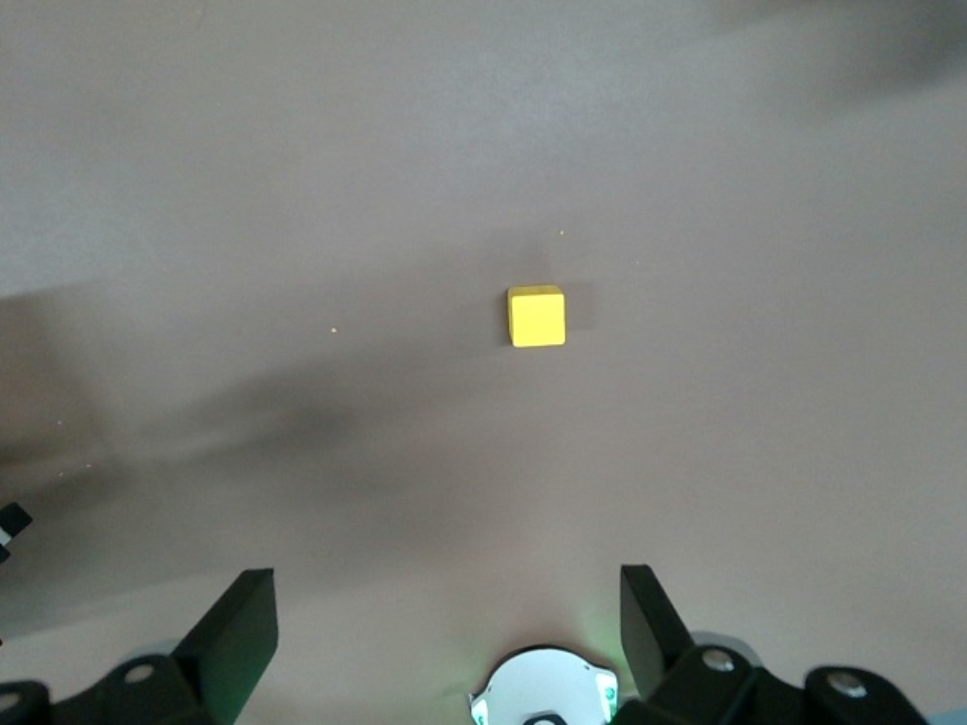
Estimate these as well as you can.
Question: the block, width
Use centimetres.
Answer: ~5.3cm

